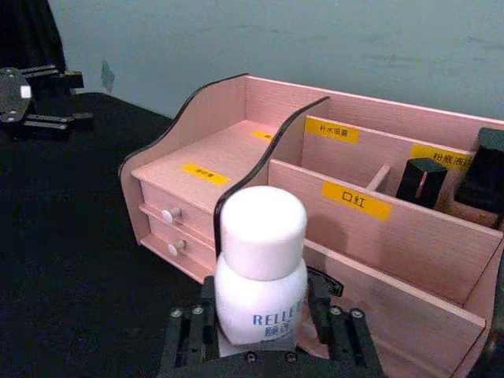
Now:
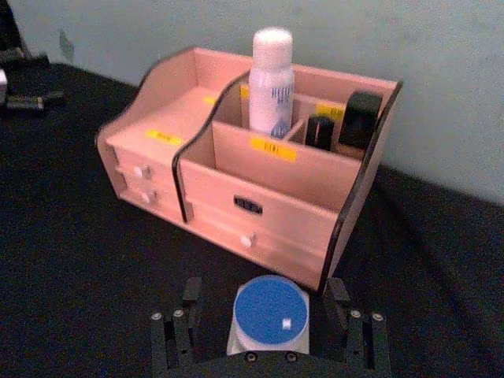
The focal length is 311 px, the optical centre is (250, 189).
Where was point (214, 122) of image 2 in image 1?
[273, 160]
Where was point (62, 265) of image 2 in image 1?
[50, 335]
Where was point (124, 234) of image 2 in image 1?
[139, 295]
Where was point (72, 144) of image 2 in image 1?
[94, 174]
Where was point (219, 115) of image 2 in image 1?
[278, 151]
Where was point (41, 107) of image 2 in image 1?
[63, 128]
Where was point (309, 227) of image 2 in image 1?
[424, 328]
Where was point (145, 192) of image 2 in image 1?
[172, 241]
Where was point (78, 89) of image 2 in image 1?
[111, 117]
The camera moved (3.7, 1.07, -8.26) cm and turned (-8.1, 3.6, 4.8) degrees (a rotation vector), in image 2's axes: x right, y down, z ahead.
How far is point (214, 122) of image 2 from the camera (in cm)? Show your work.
In image 1: (273, 160)
Lens distortion: small
Without the rotation = (273, 160) rotated by (8.1, -3.6, -4.8) degrees = (249, 114)
Disparity in x = 249 - 214 = 35 px
Pixels from centre = 249 - 250 = -1 px
Depth = (focal length * move right - pixels from centre * move ahead) / disparity = (311 * 3.7 - (-1) * (-8.26)) / 35 = (1150.7 - 8.26) / 35 = 1142.44 / 35 = 32.6 cm
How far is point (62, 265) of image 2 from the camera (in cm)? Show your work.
In image 1: (50, 335)
Lens distortion: small
Without the rotation = (50, 335) rotated by (8.1, -3.6, -4.8) degrees = (45, 305)
Disparity in y = 305 - 265 = 40 px
Pixels from centre = 305 - 189 = 116 px
Depth = (focal length * move down - pixels from centre * move ahead) / disparity = (311 * 1.07 - 116 * (-8.26)) / 40 = (332.77 - (-958.16)) / 40 = 1290.93 / 40 = 32.3 cm
